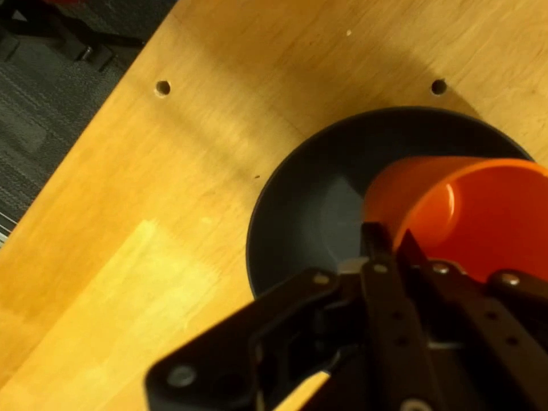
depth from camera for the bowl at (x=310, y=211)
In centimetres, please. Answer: 28.4 centimetres.
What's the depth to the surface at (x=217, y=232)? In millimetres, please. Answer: 311 millimetres.
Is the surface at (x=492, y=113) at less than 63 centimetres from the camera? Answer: Yes.
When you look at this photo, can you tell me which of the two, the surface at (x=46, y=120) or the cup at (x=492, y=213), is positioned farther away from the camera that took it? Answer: The surface at (x=46, y=120).
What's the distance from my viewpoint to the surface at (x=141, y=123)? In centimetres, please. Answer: 29.6 centimetres.
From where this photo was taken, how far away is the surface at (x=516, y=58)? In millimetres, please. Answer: 243 millimetres.
